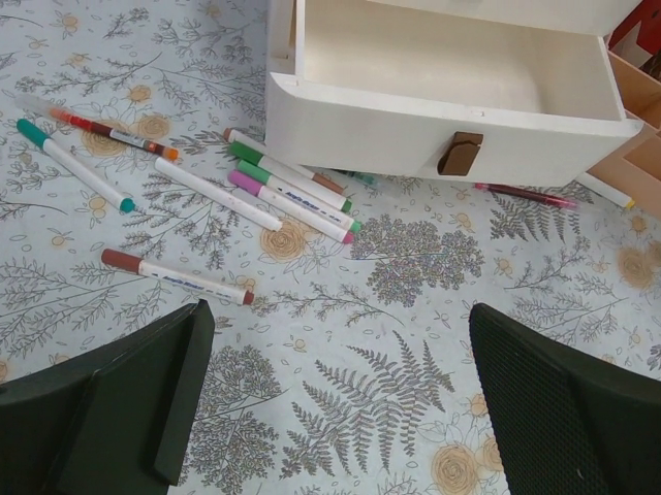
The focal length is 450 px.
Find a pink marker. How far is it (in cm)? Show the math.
Pixel: (238, 177)
Endpoints: (230, 174), (351, 241)
Size in pixels = sqrt((351 - 230)^2 + (241 - 174)^2) = 138 px
Physical size: about 12.4 cm
Depth = focal length * physical size / size in pixels = 450 * 12.4 / 138 = 40.4 cm
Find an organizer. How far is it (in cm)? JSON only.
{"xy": [420, 87], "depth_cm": 37.5}
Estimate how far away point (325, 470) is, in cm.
33.2
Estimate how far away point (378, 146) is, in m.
0.313
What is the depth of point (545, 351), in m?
0.097
